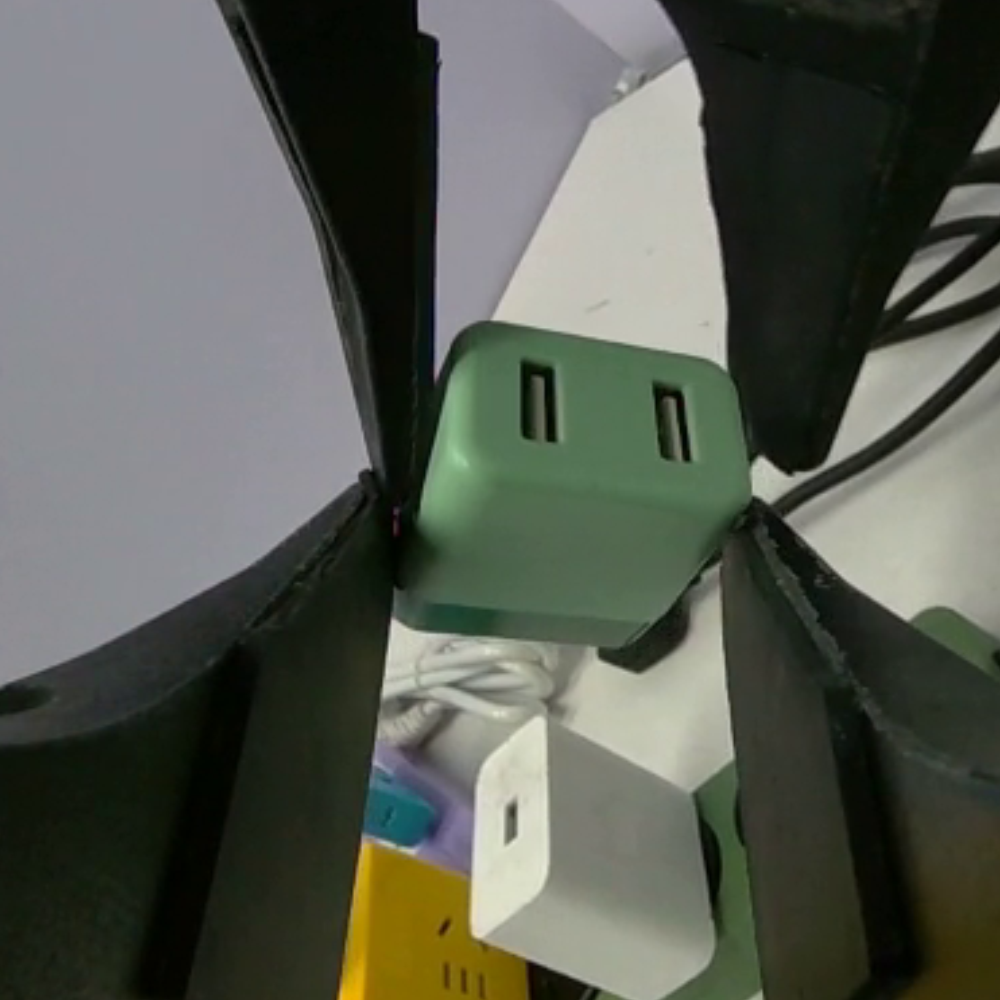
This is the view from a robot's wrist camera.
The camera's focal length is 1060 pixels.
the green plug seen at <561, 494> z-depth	129 millimeters.
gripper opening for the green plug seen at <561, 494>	39 millimeters.
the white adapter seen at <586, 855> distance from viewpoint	258 millimeters.
